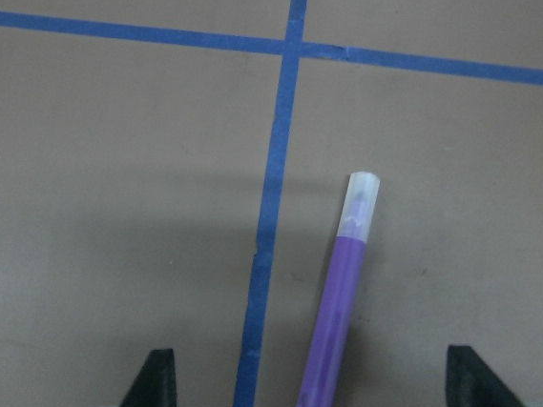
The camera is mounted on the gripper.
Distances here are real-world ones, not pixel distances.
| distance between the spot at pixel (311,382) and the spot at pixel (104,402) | 9.9 centimeters |
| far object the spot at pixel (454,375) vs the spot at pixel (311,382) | the spot at pixel (311,382) |
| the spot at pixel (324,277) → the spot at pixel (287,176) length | 5.7 centimeters |
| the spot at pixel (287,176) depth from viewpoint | 23.7 centimeters |
